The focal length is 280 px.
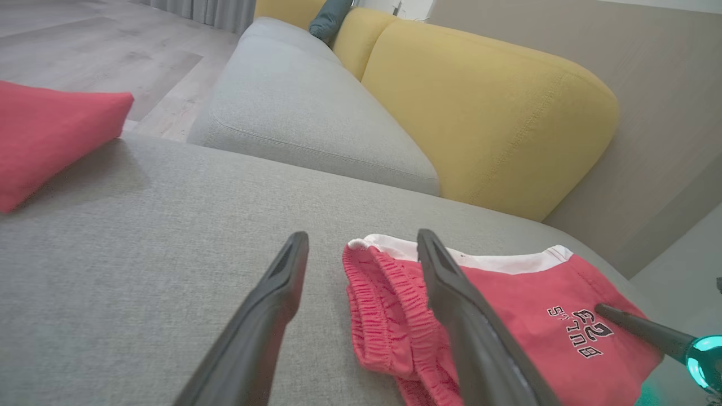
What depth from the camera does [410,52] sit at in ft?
3.463

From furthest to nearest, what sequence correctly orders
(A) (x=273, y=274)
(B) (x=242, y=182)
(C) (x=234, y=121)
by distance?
(C) (x=234, y=121), (B) (x=242, y=182), (A) (x=273, y=274)

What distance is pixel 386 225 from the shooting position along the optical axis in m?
0.320

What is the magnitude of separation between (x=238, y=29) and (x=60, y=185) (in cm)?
365.2

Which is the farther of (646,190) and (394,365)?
(646,190)

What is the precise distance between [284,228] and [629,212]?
0.800 m

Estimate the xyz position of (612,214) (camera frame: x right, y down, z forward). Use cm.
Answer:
(62.1, -0.2, 65.8)

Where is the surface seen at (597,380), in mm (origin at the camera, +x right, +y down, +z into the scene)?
(195, 137, 216)

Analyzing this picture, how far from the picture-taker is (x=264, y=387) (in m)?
0.064

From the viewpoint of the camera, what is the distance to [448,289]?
0.257 ft

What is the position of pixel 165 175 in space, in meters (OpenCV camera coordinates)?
(-0.186, -0.038, 0.258)

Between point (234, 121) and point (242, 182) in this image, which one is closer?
point (242, 182)

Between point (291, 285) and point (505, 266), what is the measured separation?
300 mm

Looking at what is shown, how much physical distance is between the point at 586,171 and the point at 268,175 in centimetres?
77.8

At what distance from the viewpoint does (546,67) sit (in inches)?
22.53

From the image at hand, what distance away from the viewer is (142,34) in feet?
5.925

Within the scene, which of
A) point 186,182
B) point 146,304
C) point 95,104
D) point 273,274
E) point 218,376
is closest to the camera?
point 218,376

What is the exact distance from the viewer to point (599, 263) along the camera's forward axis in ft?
1.786

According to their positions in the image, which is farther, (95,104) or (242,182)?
(242,182)

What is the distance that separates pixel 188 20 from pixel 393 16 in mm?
2499

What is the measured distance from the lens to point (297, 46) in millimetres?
1373

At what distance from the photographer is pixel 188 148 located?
0.322 meters

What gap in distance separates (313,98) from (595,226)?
787mm
